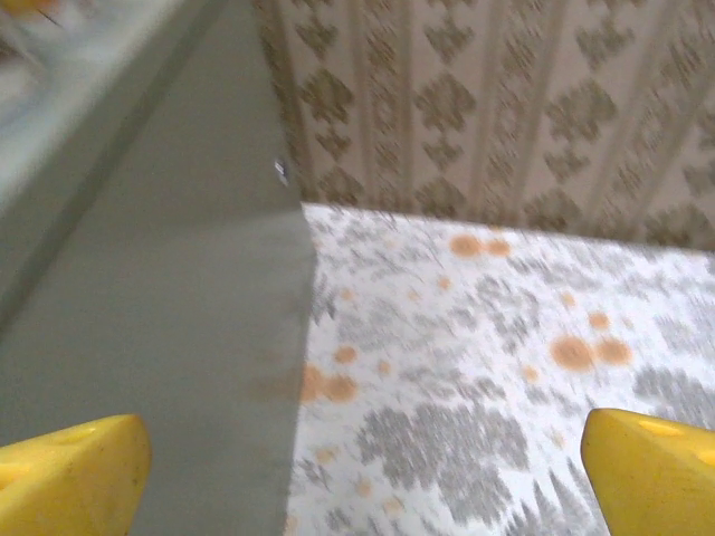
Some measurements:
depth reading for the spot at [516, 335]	18.4 inches
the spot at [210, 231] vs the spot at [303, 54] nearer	The spot at [210, 231]
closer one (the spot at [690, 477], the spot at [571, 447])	The spot at [690, 477]
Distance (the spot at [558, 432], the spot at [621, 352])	4.6 inches
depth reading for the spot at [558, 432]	15.7 inches
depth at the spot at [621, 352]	17.5 inches
